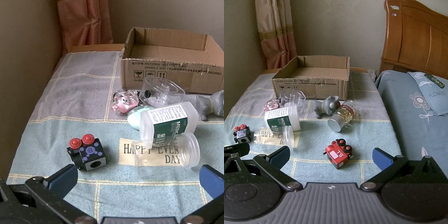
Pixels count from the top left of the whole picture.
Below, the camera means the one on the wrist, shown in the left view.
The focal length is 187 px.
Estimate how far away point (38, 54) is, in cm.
64.5
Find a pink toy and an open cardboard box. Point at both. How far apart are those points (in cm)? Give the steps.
Pink toy: at (125, 101), depth: about 34.3 cm
Open cardboard box: at (176, 63), depth: about 35.8 cm
Gap in the image plane: about 12.7 cm
Depth gap = 35.8 - 34.3 = 1.5 cm
Distance = sqrt(gap in the image plane^2 + depth gap^2) = sqrt(12.7^2 + 1.5^2) = 12.8 cm
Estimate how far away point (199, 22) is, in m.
0.965
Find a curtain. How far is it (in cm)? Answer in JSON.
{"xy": [80, 4], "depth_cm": 64.7}
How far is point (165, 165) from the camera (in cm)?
28.1
